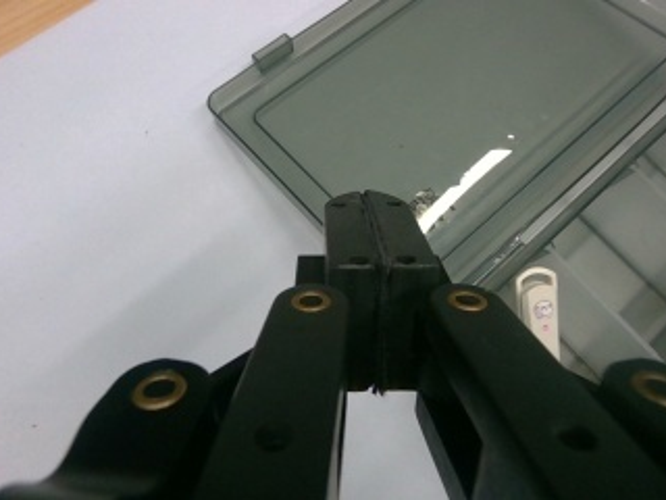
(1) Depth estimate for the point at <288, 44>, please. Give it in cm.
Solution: 20.9 cm
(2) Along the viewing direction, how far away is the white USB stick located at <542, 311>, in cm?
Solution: 15.5 cm
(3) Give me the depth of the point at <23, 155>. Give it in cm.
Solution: 19.8 cm
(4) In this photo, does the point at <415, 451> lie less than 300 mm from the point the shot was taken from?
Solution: yes
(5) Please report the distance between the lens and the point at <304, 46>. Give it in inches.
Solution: 8.7 in
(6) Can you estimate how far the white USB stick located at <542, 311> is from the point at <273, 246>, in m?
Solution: 0.107 m
